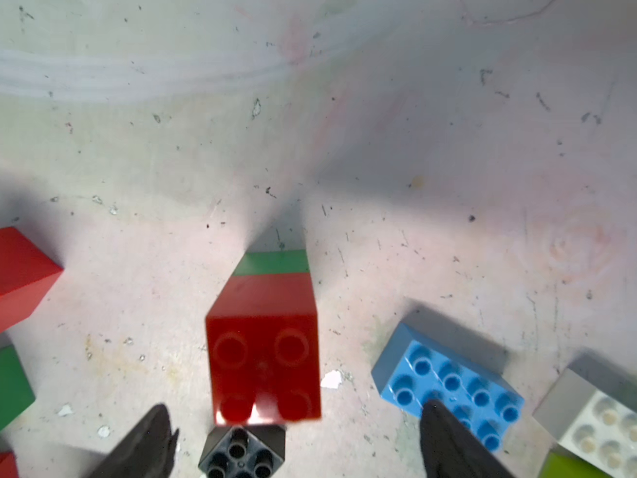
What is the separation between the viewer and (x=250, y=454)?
0.16m

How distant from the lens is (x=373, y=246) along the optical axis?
0.567 ft

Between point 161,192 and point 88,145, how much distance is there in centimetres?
4.2

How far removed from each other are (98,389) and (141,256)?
75 mm

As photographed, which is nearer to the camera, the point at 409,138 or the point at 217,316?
the point at 217,316

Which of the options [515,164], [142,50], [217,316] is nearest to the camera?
[217,316]

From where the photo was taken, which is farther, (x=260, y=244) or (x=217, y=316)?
(x=260, y=244)

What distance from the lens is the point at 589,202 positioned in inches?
7.04

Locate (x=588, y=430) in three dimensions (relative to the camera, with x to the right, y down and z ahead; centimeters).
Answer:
(13.1, 8.7, 17.8)

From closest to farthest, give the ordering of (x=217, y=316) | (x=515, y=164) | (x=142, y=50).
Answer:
(x=217, y=316) → (x=142, y=50) → (x=515, y=164)

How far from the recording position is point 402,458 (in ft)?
0.64

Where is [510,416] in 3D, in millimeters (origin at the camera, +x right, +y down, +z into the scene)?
(91, 79, 170)

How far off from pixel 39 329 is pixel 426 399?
0.667ft

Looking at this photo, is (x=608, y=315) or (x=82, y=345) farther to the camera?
(x=608, y=315)

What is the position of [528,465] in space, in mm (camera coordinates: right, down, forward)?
(117, 119, 202)

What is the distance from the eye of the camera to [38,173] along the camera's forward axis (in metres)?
0.15

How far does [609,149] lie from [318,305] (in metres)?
0.16

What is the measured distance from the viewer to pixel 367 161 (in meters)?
0.17

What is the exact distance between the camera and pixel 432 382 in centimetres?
16.6

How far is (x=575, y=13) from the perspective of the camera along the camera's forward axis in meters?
0.16

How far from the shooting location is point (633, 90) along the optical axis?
172 millimetres

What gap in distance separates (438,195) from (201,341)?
14.2 centimetres

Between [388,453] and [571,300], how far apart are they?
4.89 inches
